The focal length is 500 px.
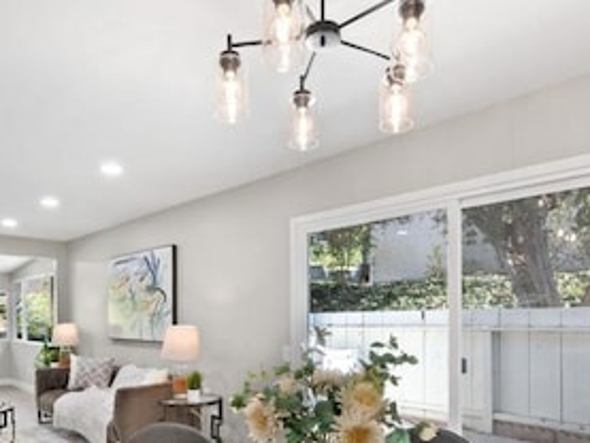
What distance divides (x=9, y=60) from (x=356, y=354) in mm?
2622

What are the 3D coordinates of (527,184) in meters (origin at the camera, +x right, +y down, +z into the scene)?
(1.19, -0.15, 2.74)

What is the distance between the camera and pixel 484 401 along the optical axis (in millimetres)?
2772

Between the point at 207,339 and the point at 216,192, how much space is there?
4.50ft

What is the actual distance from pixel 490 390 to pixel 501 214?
0.99 metres

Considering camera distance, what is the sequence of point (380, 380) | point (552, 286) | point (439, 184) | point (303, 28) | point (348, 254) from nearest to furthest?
point (380, 380) < point (303, 28) < point (552, 286) < point (439, 184) < point (348, 254)

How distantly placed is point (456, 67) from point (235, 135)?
141 cm

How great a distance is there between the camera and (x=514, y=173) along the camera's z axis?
109 inches

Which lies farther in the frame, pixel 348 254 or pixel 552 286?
pixel 348 254

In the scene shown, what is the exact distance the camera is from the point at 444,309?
3.02 meters

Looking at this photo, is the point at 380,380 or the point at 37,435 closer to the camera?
the point at 380,380

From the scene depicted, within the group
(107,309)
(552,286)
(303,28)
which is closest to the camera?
(303,28)

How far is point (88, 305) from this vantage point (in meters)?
6.62

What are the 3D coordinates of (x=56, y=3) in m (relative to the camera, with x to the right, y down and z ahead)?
(-0.88, -0.76, 1.98)

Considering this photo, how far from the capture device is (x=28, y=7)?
200cm

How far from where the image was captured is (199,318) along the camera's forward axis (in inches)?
187

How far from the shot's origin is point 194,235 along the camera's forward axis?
493cm

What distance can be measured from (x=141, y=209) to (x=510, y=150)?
3792 millimetres

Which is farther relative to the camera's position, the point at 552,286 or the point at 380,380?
the point at 552,286

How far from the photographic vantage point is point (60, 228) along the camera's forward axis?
21.1 feet

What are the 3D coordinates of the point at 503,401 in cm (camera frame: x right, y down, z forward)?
(116, 103, 272)

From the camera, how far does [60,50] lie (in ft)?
7.50

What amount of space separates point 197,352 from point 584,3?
3537 millimetres
